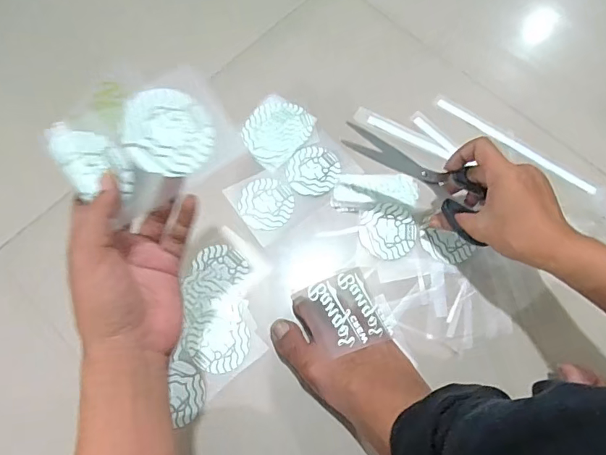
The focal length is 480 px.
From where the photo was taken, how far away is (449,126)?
2.057ft

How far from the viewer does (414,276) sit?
56.3 centimetres

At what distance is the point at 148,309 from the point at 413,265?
32.6 cm

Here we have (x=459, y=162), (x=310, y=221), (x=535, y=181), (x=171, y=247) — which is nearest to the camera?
(x=171, y=247)

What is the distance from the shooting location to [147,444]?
32.1 cm

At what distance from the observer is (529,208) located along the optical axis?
1.511ft

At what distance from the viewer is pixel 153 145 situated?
36.5 centimetres

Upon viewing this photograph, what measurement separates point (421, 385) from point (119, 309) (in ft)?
1.026

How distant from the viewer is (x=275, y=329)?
0.524 m

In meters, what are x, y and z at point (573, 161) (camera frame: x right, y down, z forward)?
(0.336, -0.081, 0.603)

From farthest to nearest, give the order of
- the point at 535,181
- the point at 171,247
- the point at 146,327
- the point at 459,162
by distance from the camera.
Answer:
1. the point at 459,162
2. the point at 535,181
3. the point at 171,247
4. the point at 146,327

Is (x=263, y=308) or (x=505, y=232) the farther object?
(x=263, y=308)

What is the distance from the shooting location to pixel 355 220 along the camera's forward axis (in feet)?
1.906

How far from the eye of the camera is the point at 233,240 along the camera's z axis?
575mm

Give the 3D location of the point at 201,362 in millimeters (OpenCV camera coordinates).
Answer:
(-112, 149, 529)

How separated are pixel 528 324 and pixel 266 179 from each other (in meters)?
0.350

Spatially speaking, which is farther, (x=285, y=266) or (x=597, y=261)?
(x=285, y=266)

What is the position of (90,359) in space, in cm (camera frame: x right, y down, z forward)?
(-14.3, 8.9, 32.0)

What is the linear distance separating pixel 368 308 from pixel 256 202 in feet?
0.612

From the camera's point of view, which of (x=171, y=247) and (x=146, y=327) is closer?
(x=146, y=327)

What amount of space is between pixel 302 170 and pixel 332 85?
127mm

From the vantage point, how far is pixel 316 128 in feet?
2.034

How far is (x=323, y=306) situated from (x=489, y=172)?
22.0 centimetres
